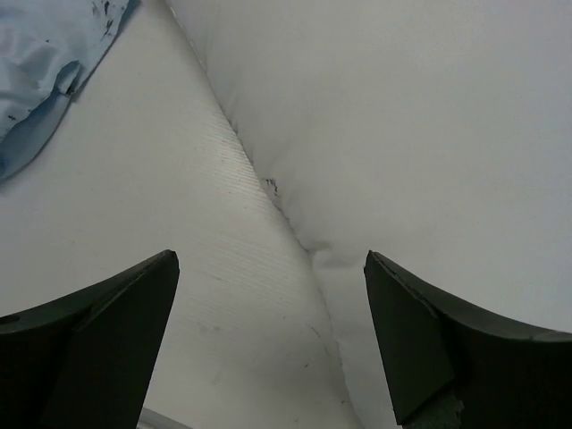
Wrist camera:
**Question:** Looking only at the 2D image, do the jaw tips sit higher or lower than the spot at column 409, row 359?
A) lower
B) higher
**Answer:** B)

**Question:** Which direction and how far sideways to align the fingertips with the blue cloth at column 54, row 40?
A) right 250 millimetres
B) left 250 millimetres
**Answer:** B)

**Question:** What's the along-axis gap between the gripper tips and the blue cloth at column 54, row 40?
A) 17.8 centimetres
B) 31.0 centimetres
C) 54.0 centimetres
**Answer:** B)

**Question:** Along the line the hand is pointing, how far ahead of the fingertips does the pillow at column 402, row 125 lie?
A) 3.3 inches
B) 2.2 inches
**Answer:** A)

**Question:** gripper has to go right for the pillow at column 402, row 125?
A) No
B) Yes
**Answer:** B)

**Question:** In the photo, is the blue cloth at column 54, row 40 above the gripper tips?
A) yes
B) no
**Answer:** A)

